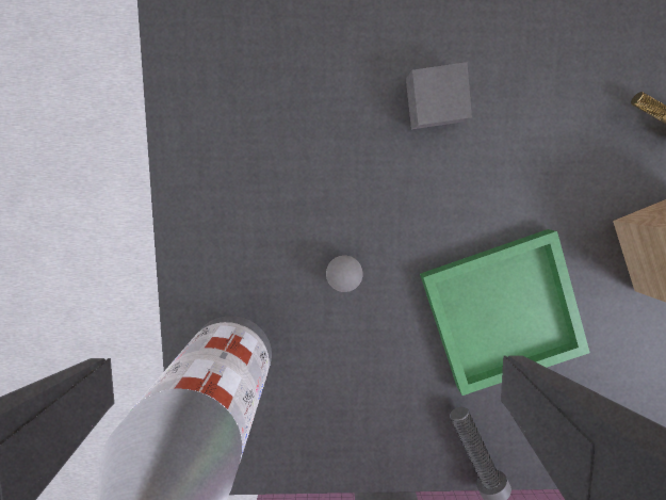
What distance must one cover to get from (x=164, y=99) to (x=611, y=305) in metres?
0.373

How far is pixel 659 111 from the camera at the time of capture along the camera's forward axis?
28.7 cm

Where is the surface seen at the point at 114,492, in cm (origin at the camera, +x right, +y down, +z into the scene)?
(-8.5, 9.5, 16.4)

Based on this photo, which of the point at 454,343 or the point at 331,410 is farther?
the point at 331,410

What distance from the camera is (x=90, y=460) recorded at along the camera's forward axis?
3.924 ft

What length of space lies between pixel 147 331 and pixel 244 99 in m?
1.002

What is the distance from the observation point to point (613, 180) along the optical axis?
1.019 feet

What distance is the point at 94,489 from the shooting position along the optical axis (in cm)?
121.1

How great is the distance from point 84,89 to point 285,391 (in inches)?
40.95

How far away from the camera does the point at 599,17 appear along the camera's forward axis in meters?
0.292

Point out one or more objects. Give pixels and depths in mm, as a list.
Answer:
- ball [344, 273]: 292 mm
- tray [505, 309]: 323 mm
- block [439, 95]: 276 mm
- bottle [184, 435]: 184 mm
- bolt [488, 476]: 327 mm

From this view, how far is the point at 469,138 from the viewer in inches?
11.97

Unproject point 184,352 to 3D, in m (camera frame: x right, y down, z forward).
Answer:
(-0.094, 0.065, 0.264)

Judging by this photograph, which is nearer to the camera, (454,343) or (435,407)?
(454,343)

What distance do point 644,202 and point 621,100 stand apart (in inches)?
3.06

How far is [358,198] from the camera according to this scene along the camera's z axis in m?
0.310

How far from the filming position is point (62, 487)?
3.966ft
